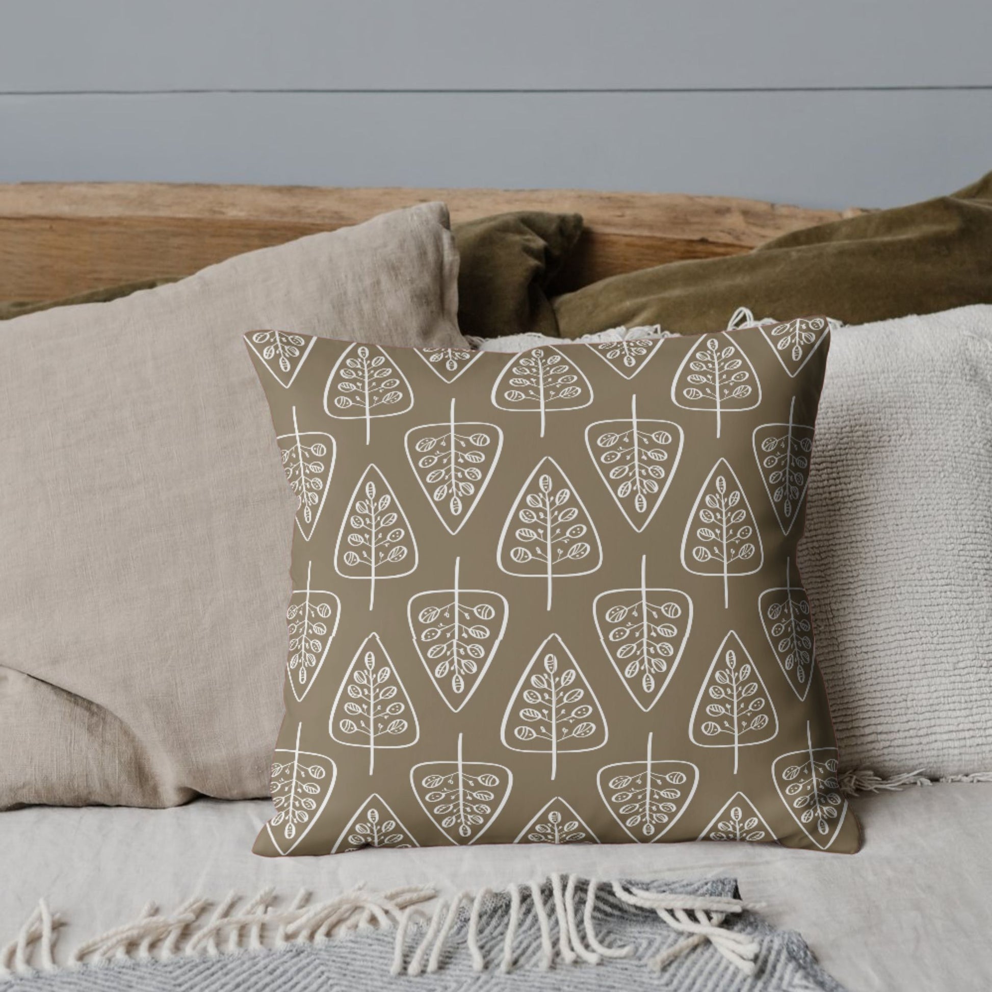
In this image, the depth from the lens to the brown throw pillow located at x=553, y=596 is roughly 114.3 centimetres.
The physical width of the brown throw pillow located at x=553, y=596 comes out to 41.0 centimetres.
